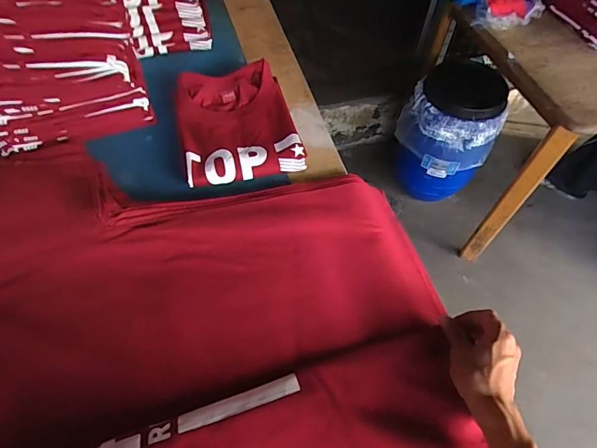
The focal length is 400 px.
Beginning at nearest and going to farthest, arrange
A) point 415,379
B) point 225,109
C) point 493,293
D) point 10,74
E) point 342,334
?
1. point 415,379
2. point 342,334
3. point 10,74
4. point 225,109
5. point 493,293

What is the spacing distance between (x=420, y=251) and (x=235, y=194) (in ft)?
3.50

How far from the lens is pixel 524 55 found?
1.06m

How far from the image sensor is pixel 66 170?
0.59 meters

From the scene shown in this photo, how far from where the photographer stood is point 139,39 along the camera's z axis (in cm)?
75.6

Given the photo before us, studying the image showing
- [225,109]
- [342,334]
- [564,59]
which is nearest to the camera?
[342,334]

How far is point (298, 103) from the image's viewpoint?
2.409 feet

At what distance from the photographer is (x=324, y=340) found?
47.4 cm

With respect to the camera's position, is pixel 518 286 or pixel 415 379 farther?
pixel 518 286

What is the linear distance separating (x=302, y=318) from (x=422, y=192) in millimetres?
1257

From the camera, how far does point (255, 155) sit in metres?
0.62

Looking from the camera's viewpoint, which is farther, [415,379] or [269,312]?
[269,312]

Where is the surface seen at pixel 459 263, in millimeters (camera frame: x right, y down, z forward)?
(604, 147, 1505)

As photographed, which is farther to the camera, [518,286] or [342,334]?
[518,286]

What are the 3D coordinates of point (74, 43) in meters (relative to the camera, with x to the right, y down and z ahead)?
(-0.317, -0.256, 0.568)

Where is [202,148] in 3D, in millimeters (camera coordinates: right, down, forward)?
(-149, -117, 623)

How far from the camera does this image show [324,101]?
170.8 centimetres

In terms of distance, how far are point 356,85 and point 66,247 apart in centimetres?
150.8

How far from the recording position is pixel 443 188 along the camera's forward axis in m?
1.55

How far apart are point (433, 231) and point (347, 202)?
122.8 cm

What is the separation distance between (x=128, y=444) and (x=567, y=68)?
1.26 m

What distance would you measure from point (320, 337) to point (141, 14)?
655 mm

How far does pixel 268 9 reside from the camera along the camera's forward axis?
0.88 metres
